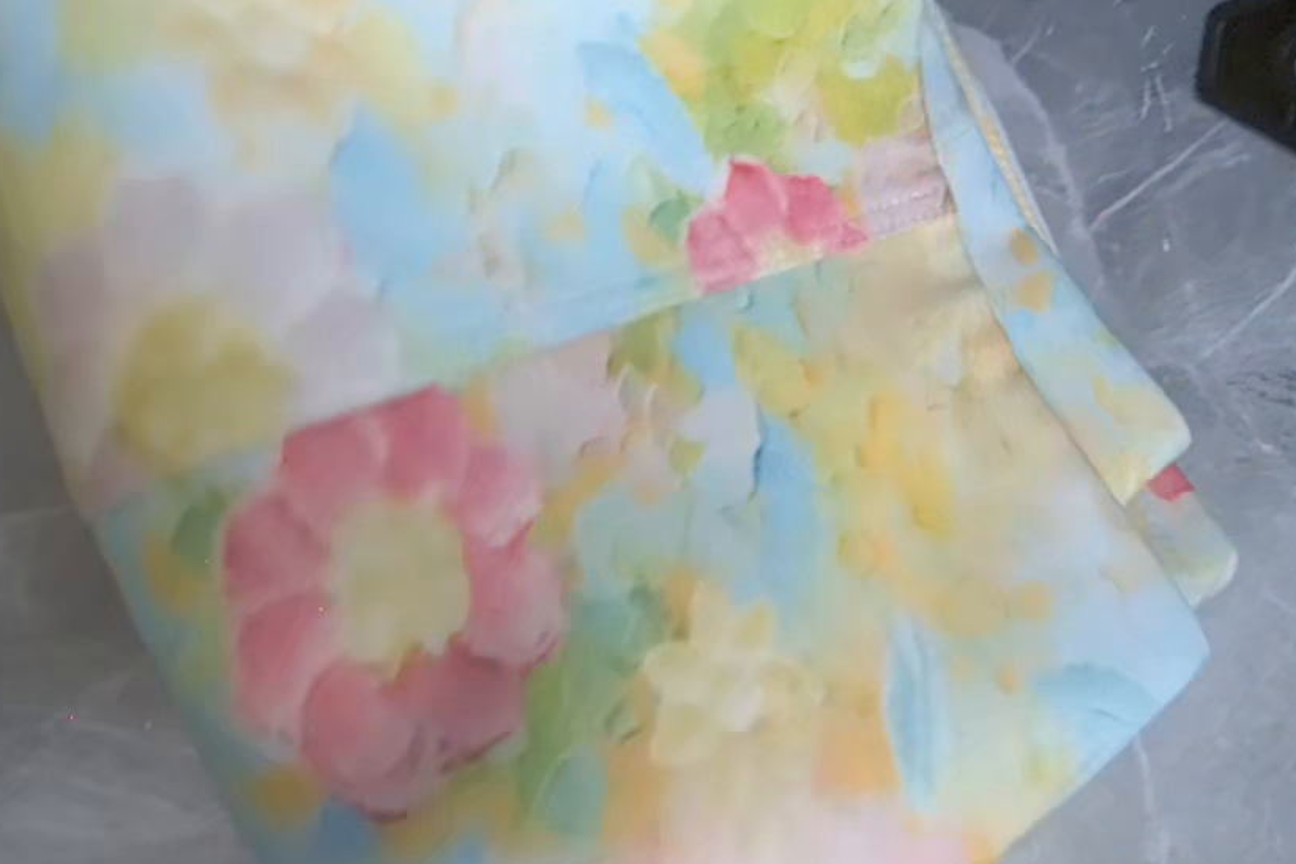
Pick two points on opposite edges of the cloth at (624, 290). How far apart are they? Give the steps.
True size ≈ 17.6 cm
Opposite edges: (75, 492), (1006, 151)
Size in pixels = sqrt((1006 - 75)^2 + (492 - 151)^2) = 991 px
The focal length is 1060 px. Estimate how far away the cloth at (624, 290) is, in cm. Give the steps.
Distance = focal length * true size / size in pixels = 1060 * 17.6 / 991 = 18.8 cm
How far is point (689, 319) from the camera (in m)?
0.18
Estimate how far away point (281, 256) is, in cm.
15.4
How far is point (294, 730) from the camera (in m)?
0.15
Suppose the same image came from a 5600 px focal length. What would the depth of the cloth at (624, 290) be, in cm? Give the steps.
Distance = focal length * true size / size in pixels = 5600 * 17.6 / 991 = 99.5 cm
